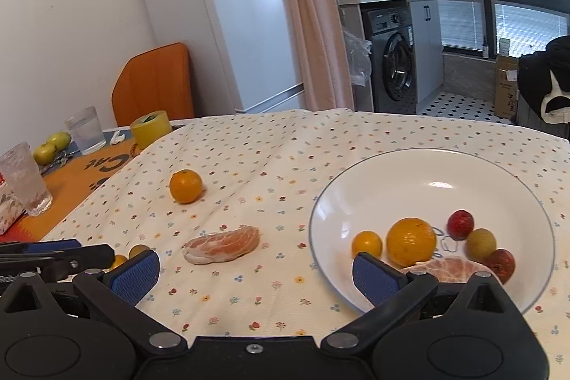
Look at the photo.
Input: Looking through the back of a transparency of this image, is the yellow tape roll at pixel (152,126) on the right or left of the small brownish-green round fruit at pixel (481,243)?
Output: right
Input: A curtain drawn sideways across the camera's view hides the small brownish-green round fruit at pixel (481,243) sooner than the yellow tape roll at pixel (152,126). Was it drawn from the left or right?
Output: right
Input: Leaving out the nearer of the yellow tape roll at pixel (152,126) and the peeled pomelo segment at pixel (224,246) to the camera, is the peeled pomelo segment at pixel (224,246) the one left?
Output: no
